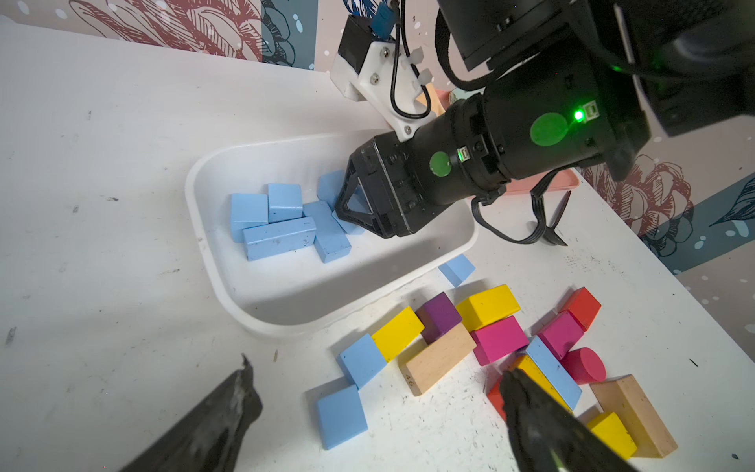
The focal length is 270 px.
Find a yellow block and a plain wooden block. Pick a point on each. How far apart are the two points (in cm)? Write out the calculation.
Yellow block: at (394, 336), depth ≈ 23.2 cm
Plain wooden block: at (439, 358), depth ≈ 23.3 cm
Difference in the image plane ≈ 4.3 cm
Depth difference = 23.3 - 23.2 = 0.1 cm
Straight-line distance = sqrt(difference in the image plane^2 + depth difference^2) = sqrt(4.3^2 + 0.1^2) = 4.3 cm
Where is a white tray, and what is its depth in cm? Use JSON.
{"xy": [287, 294], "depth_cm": 23.3}
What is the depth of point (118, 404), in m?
0.16
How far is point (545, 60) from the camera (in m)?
0.13
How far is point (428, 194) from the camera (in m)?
0.19
